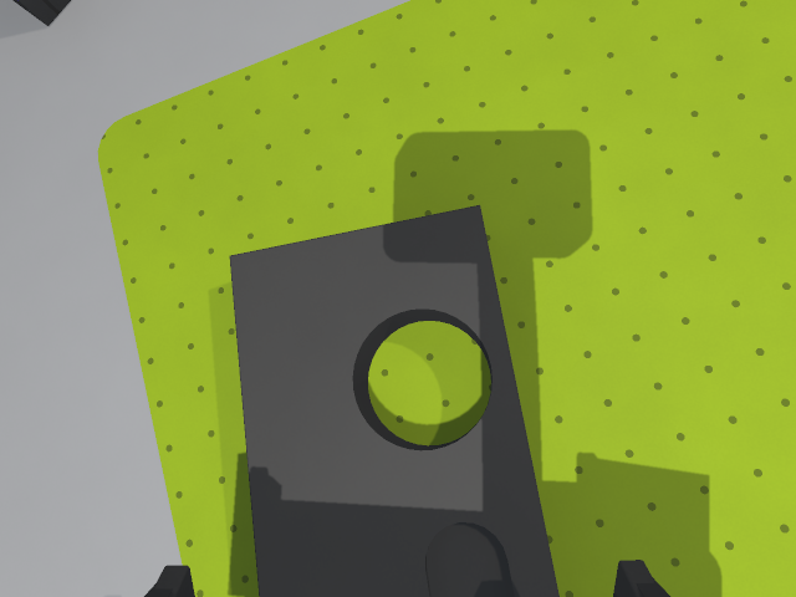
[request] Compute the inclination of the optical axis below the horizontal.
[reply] ~75 deg
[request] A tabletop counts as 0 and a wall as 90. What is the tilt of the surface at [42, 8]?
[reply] ~90 deg
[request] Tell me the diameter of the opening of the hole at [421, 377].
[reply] ~42 millimeters
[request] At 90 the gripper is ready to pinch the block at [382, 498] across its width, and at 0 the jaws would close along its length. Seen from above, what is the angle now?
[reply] ~82 deg
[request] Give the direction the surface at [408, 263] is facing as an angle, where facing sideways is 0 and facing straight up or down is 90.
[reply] ~90 deg
